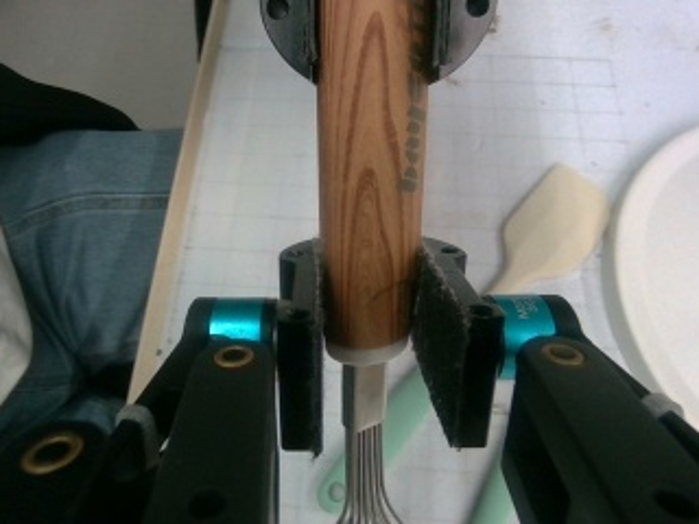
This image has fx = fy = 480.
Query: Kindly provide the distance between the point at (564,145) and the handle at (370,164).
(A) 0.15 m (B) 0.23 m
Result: B
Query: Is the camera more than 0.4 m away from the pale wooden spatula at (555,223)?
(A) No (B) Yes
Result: A
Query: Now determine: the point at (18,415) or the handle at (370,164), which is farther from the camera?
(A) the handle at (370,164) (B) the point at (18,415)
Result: B
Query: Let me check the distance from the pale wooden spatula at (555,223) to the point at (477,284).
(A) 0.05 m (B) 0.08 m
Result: A
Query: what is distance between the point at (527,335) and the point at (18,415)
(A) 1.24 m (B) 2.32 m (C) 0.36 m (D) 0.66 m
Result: C
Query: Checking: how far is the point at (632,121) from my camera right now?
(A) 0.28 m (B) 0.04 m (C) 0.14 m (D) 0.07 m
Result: A
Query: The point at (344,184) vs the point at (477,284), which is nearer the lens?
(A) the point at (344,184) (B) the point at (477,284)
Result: A
